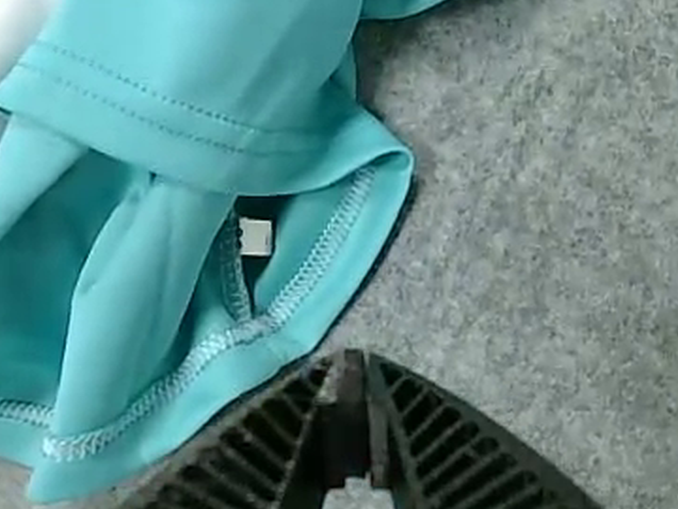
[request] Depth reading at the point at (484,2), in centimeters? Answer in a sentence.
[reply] From where the picture was taken, the point at (484,2) is about 25.0 centimetres away.
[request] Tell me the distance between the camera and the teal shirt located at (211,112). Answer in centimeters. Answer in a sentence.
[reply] The camera depth at the teal shirt located at (211,112) is 20.4 centimetres.
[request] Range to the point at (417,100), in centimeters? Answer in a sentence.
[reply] The point at (417,100) sits 25.2 centimetres from the camera.
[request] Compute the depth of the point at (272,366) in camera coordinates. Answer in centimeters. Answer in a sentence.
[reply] Judging by eye, the point at (272,366) is 23.6 centimetres from the camera.
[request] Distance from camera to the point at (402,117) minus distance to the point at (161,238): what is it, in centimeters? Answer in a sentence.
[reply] Taking the point at (161,238) as the reference, the point at (402,117) is farther away by 4.0 centimetres.
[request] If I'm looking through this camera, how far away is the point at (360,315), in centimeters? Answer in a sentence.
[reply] The camera sees the point at (360,315) at a depth of 24.9 centimetres.
